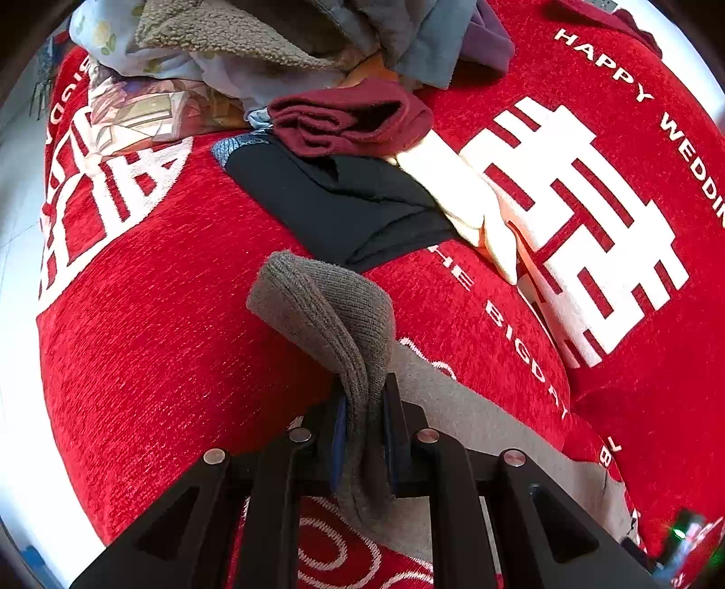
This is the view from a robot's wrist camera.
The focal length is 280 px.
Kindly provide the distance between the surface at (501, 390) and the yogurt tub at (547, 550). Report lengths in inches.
not in the image
